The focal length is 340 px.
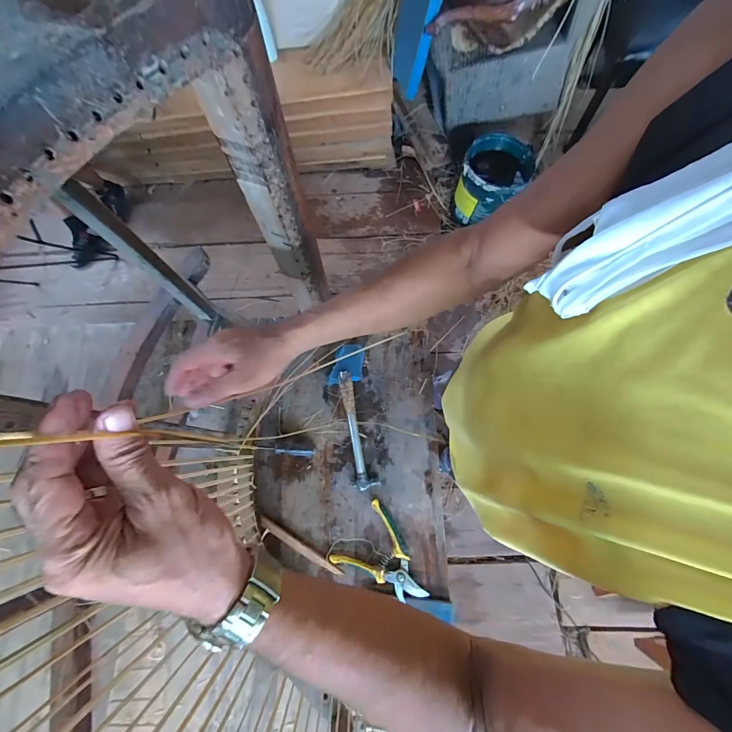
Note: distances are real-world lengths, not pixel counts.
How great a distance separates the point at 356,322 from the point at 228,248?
4.917ft

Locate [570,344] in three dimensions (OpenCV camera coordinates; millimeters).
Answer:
(153, -16, 252)

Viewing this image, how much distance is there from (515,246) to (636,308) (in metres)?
0.138

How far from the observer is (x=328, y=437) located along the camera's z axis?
0.699 metres

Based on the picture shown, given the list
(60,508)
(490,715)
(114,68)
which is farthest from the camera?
(490,715)

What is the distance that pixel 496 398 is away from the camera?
374 millimetres

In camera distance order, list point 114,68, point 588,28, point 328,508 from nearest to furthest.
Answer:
point 114,68
point 328,508
point 588,28

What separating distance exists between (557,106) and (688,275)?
180.4 cm

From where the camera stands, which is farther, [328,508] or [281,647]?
[328,508]

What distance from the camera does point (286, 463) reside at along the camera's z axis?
2.267ft

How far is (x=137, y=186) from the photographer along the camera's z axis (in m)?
1.728

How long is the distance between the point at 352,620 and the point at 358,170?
181.8cm

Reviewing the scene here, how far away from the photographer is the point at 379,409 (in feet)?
2.323

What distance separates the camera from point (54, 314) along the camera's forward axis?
5.202ft

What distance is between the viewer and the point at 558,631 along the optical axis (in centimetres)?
116.2

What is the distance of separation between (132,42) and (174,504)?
266 mm

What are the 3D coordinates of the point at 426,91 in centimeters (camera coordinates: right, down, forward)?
(28.4, -129.5, 159.1)

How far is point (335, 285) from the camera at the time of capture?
5.051 ft

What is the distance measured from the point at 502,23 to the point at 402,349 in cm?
124.4

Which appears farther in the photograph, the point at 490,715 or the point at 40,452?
the point at 490,715

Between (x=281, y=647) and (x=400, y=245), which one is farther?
(x=400, y=245)

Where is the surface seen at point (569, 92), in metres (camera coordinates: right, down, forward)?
(0.868, -1.169, 1.439)

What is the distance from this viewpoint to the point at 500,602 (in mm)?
1183
